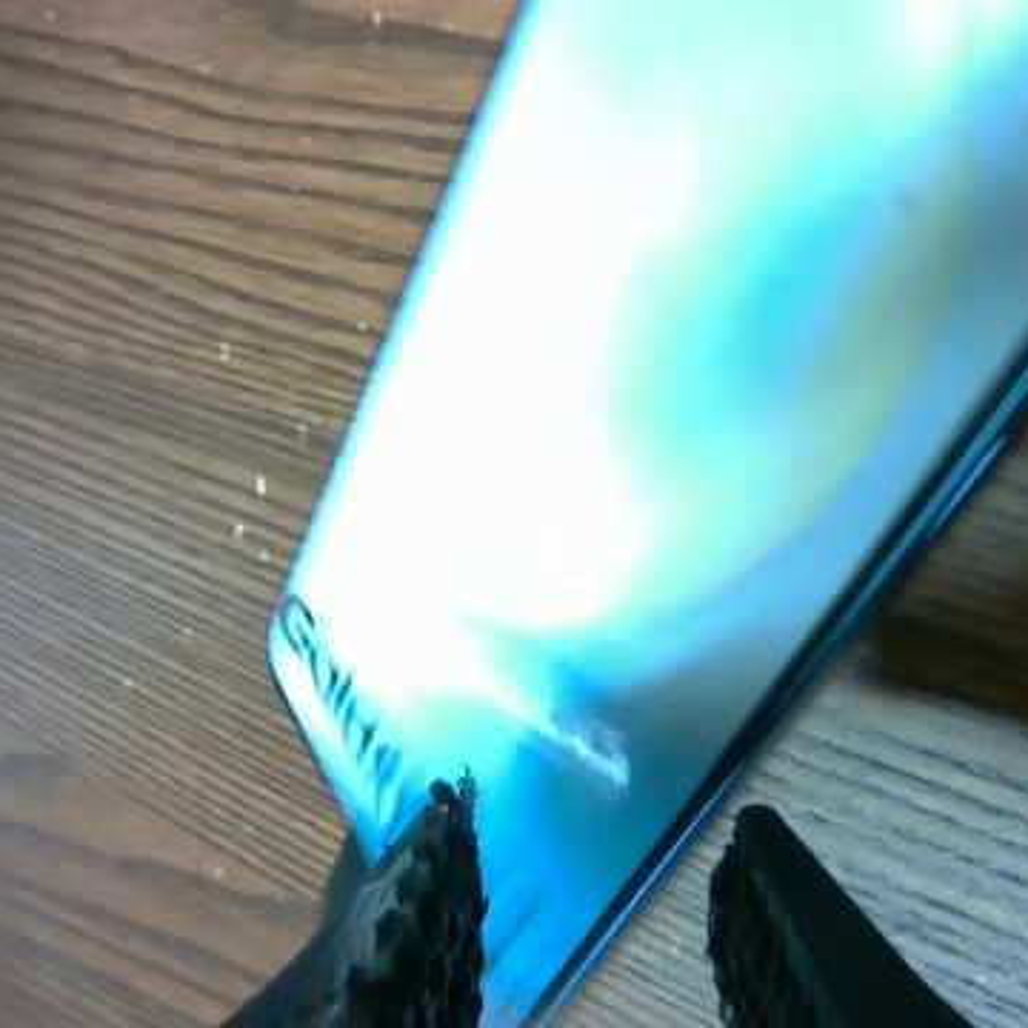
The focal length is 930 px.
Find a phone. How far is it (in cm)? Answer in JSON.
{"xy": [812, 209], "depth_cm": 9.6}
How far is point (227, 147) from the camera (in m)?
0.14
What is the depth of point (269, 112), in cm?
13.8
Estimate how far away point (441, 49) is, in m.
0.12
